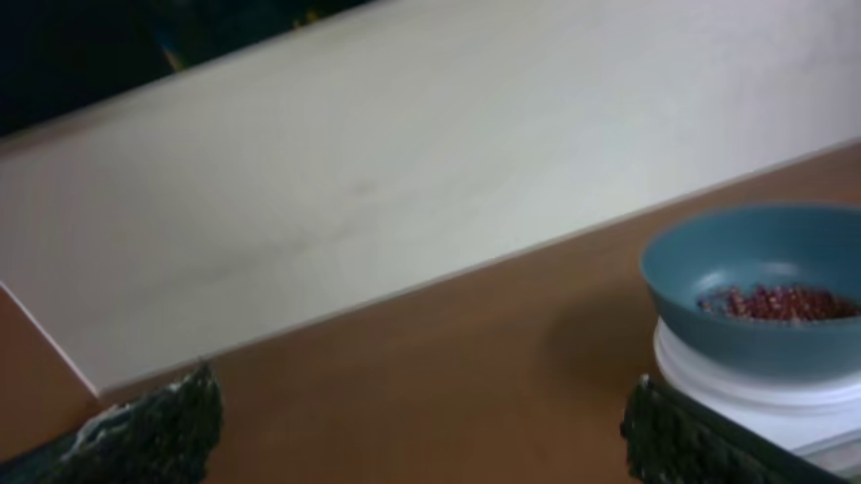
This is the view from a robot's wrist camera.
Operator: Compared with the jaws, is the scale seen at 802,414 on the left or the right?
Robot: right
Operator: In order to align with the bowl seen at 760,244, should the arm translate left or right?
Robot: right
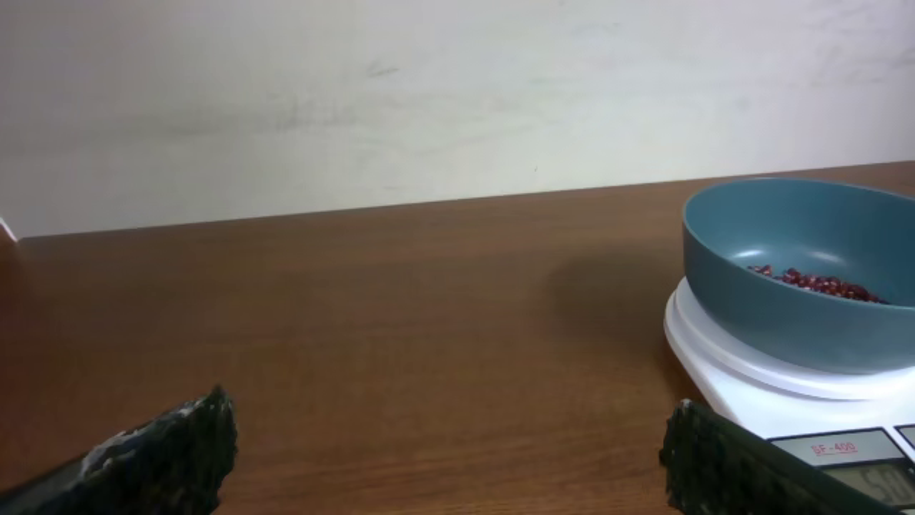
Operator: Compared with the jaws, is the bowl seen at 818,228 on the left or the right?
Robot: right
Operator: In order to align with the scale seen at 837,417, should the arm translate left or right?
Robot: right
